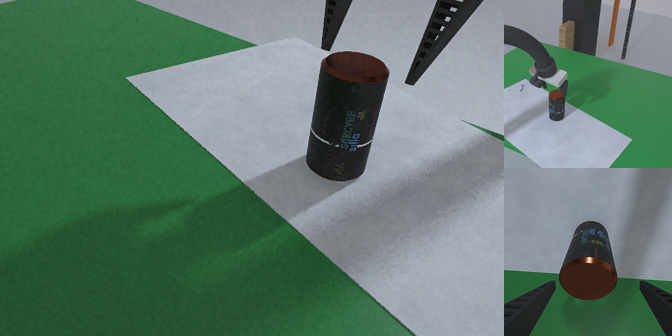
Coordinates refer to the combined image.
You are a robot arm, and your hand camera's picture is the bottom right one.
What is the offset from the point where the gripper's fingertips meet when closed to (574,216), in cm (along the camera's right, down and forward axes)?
(-3.4, -10.0, 8.5)

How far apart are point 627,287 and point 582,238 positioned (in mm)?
218

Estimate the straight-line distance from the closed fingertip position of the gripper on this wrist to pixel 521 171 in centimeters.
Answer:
19.8

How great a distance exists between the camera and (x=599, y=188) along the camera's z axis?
18.8cm

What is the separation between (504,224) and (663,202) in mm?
287

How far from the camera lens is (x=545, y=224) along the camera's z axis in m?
0.226

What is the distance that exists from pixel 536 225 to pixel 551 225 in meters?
0.027

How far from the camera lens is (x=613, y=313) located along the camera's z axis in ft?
1.224

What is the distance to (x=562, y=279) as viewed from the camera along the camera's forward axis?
0.422 feet

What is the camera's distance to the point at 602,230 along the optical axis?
19.1 centimetres

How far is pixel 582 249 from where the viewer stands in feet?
0.431

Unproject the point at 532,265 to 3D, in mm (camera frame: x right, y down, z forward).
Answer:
(-127, 32, 281)

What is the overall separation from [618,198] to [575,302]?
0.297 meters

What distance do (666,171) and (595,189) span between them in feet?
0.354

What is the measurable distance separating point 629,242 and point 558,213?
0.477ft

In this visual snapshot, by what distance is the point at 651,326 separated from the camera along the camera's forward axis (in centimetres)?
40.8

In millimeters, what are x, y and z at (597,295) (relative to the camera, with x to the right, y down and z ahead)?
(12, 51, 140)

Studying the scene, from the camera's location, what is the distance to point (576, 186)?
18.9 centimetres

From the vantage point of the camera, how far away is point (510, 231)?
0.778ft

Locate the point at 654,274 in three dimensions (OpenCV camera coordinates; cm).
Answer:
(16.1, 5.4, 27.7)
